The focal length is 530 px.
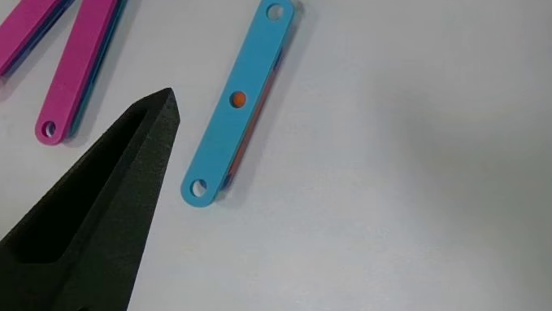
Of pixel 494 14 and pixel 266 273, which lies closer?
pixel 494 14

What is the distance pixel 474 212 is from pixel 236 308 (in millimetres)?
130

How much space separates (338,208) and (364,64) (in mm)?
75

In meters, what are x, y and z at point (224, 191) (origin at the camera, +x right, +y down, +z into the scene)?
(-0.026, 0.019, 0.290)

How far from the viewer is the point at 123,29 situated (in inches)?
12.60

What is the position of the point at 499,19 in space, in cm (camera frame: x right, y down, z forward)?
(11.2, -6.8, 24.9)

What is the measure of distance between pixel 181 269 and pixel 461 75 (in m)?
0.18

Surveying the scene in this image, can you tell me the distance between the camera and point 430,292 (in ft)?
0.82

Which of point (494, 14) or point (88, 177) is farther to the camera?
point (494, 14)

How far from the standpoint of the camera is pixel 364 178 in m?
0.27

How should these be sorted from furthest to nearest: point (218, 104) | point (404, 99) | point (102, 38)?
point (102, 38) → point (218, 104) → point (404, 99)

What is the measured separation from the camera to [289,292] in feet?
0.90

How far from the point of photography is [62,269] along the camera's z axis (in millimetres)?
84

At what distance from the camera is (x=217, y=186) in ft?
0.92

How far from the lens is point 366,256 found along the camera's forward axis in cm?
26.2

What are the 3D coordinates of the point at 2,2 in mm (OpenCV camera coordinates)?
(-172, -98, 352)

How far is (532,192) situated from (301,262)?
0.12m

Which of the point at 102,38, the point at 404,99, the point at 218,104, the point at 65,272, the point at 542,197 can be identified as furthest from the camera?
the point at 102,38

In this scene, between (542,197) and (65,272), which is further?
(542,197)

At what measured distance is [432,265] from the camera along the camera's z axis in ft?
0.82

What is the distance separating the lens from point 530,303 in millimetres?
235

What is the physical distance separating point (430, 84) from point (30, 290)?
0.713 feet

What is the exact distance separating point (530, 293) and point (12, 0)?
1.131 feet
